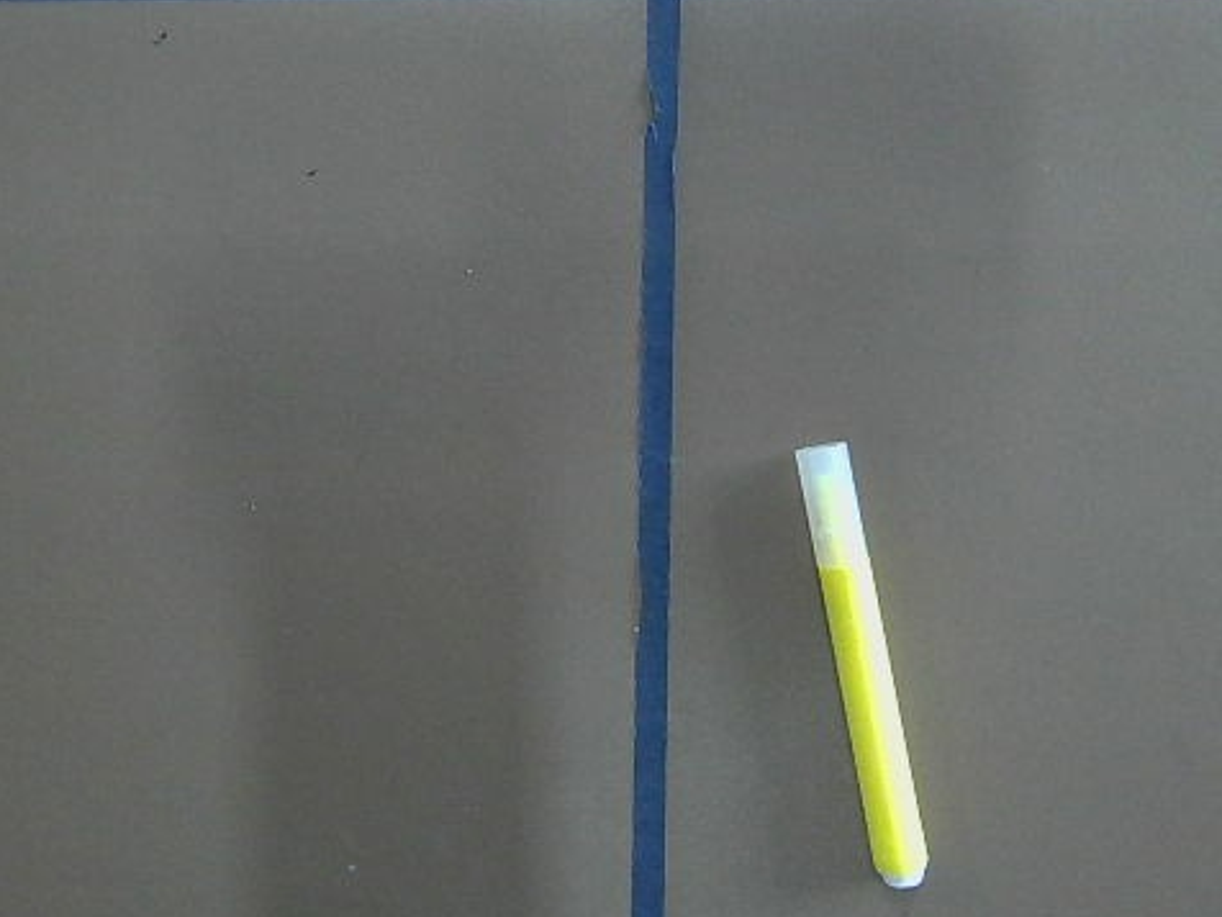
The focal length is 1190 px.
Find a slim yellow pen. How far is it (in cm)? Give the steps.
Location: (825, 463)
Endpoints: (820, 445), (905, 886)
Size in pixels = √((905 − 820)² + (886 − 445)²) = 449 px
True size ≈ 13.0 cm
Depth = focal length × true size / size in pixels = 1190 × 13.0 / 449 = 34.5 cm
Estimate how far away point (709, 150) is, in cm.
36.3
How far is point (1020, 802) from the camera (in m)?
0.356
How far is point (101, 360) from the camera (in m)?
0.377
